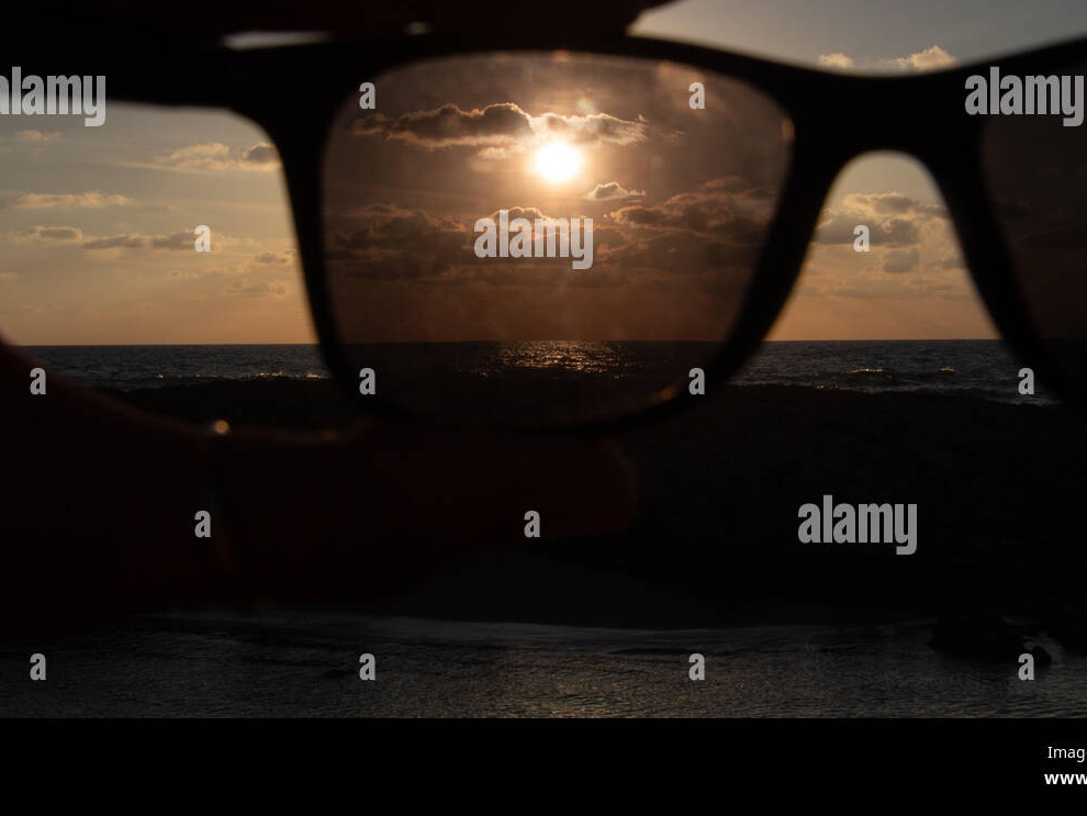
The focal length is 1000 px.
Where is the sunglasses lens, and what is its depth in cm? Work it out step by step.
Pixel: (544, 232)
Edge pixels: (329, 275), (780, 180)
Span in pixels = √((780 - 329)² + (275 - 180)²) = 461 px
Physical span ≈ 5.1 cm
Distance from the camera = focal length × physical span / span in pixels = 1000 × 5.1 / 461 = 11.1 cm
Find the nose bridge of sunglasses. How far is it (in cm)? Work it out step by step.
Pixel: (881, 119)
Edge pixels: (794, 119), (974, 123)
Span in pixels = √((974 - 794)² + (123 - 119)²) = 180 px
Physical span ≈ 2.1 cm
Distance from the camera = focal length × physical span / span in pixels = 1000 × 2.1 / 180 = 11.7 cm
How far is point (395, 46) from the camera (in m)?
0.088
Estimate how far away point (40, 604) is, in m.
0.070
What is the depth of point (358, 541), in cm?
7.6
